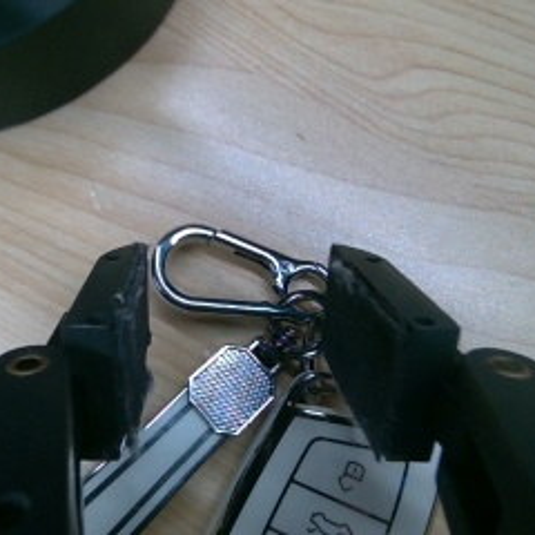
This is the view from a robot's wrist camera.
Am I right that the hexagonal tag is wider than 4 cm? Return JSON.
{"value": false}
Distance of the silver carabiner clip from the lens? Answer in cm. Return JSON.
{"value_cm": 12.3}
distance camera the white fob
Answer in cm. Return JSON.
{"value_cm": 10.1}
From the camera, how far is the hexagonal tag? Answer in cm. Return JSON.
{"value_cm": 10.8}
